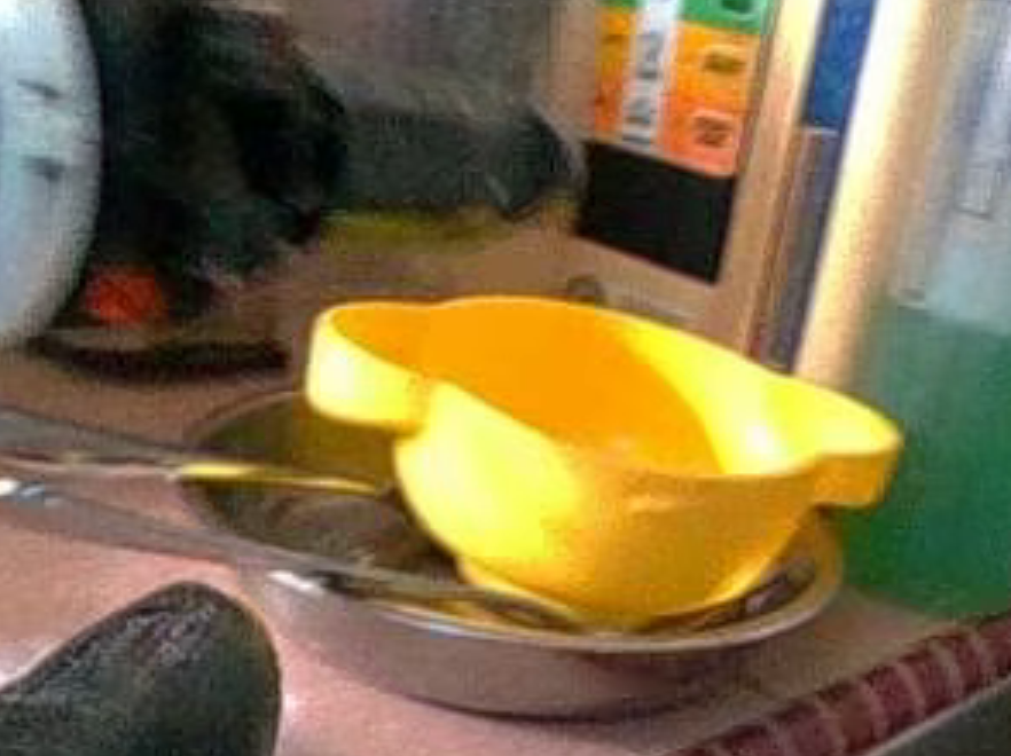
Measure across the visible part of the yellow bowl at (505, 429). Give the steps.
Physical span ≈ 11.9 cm
Edges: (312, 361), (795, 532)
Span in pixels = √((795 − 312)² + (532 − 361)²) = 512 px
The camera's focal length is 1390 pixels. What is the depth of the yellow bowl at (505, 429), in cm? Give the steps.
Distance from the camera = focal length × physical span ÷ span in pixels = 1390 × 11.9 ÷ 512 = 32.3 cm
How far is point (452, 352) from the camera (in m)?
0.359
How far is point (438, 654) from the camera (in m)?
0.289
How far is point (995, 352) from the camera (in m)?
0.367
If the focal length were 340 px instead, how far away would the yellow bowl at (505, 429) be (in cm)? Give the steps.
Distance from the camera = focal length × physical span ÷ span in pixels = 340 × 11.9 ÷ 512 = 7.9 cm
